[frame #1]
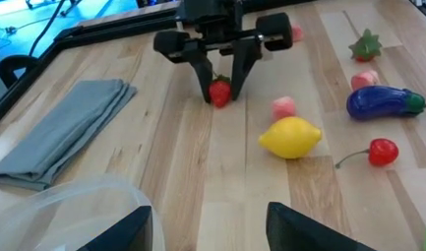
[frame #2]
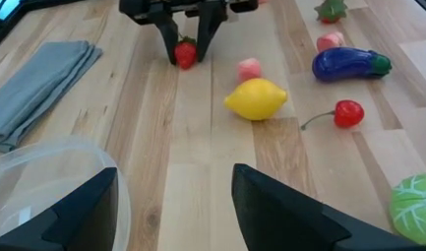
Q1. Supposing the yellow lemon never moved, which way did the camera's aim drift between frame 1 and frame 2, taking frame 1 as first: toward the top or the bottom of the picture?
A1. The bottom.

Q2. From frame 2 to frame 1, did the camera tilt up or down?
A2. Up.

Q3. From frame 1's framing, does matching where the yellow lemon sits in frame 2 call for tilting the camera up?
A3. No.

